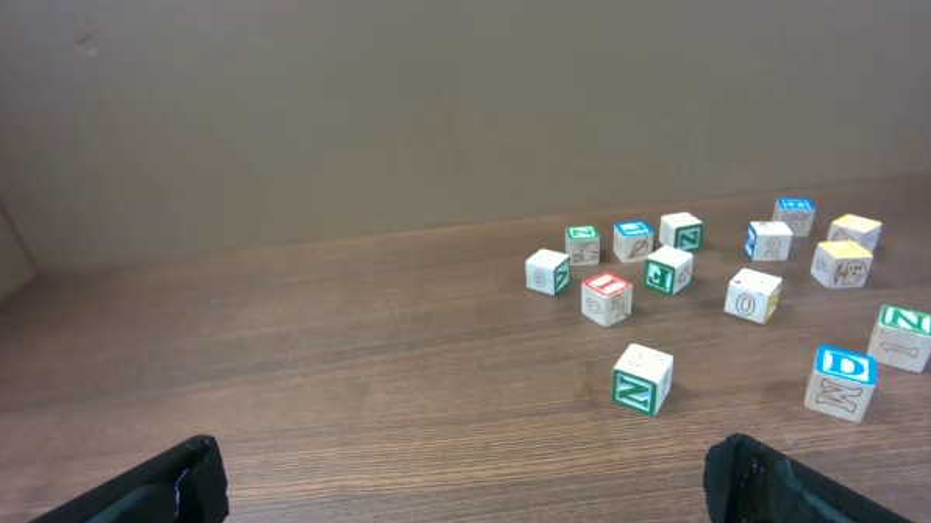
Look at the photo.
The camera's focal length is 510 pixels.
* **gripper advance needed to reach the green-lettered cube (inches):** 7.5
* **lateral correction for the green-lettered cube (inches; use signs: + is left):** -4.1
